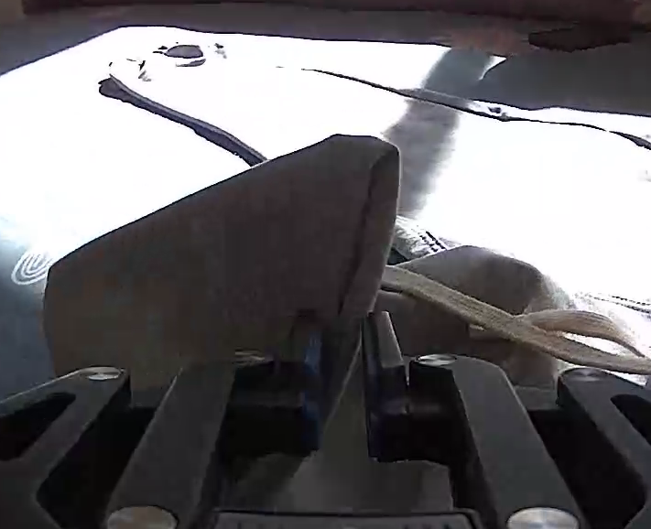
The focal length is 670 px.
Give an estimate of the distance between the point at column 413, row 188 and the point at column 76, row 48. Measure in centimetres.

Roughly 75cm.

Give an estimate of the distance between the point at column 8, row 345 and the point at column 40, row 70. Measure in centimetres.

Roughly 67cm.

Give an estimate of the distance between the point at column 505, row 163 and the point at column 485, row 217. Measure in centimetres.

Roughly 9cm.

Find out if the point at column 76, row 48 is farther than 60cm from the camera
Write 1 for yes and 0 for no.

1

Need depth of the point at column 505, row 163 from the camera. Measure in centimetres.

It's about 53cm away.

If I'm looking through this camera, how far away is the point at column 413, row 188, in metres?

That's 0.51m.

